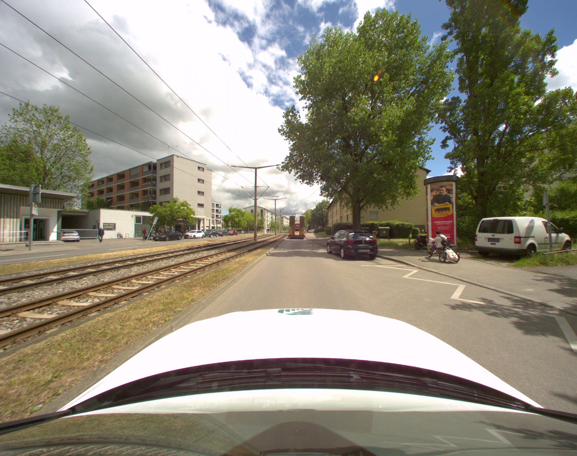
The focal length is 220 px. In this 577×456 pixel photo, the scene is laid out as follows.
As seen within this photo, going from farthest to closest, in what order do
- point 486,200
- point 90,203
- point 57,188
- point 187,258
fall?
point 90,203 > point 57,188 > point 486,200 > point 187,258

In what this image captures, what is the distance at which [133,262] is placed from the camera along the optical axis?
11.4 metres

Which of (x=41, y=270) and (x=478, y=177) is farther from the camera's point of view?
(x=478, y=177)

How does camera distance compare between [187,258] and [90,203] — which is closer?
[187,258]

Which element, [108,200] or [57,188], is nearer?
[57,188]

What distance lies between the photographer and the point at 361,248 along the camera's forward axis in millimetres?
10220

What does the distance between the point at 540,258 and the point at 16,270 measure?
65.3 ft

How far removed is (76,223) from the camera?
4157 cm

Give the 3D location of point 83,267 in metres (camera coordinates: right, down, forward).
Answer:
(-8.72, 1.69, 9.02)

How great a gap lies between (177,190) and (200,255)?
3714cm

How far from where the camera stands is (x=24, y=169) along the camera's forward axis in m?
27.3

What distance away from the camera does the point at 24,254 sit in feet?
48.1

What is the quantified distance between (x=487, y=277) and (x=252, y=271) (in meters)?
7.32

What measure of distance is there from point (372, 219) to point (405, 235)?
8.25 m

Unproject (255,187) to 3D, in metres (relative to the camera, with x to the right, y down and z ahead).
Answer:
(-4.94, -5.10, 28.51)

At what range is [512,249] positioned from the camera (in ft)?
29.0

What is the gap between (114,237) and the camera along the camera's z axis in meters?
37.7

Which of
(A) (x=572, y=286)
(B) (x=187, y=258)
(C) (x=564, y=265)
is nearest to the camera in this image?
(A) (x=572, y=286)

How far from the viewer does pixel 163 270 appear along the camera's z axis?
28.3 ft

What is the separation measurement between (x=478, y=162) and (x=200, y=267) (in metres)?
17.0

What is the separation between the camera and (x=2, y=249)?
1710cm

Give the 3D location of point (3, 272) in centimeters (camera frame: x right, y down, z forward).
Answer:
(-1051, 165, 785)

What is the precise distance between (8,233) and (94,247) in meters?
5.95
